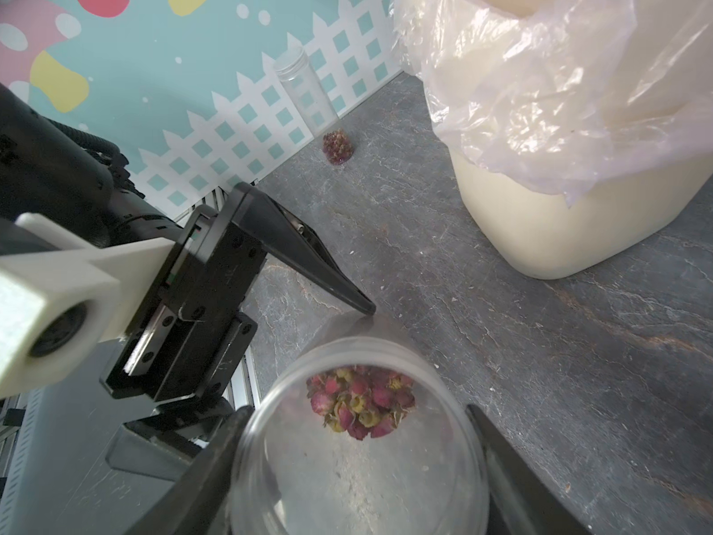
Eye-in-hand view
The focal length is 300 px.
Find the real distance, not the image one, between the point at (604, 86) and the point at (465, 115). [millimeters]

Around 65mm, point to point.

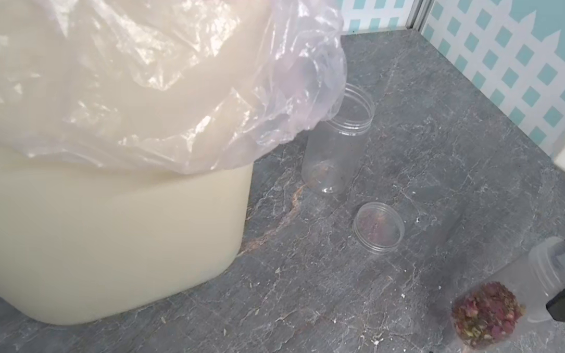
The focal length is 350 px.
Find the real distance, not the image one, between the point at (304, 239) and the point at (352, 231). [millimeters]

Around 63mm, point to point.

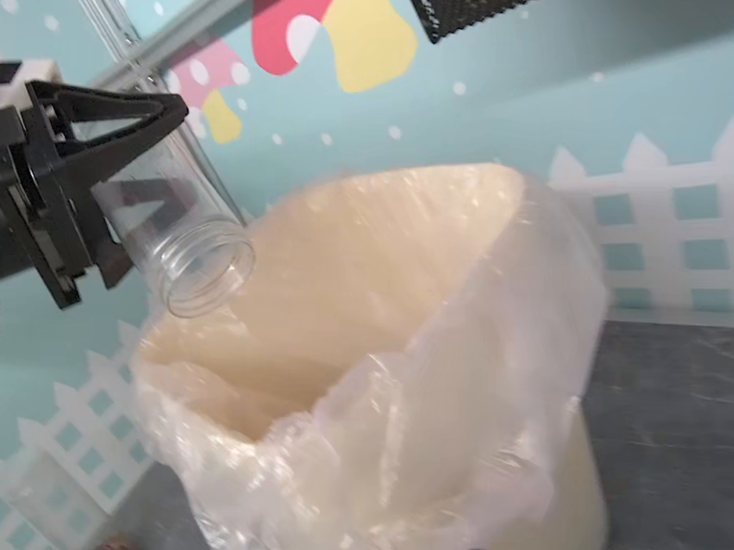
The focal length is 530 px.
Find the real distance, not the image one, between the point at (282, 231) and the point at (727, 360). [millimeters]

Around 375mm, point to point.

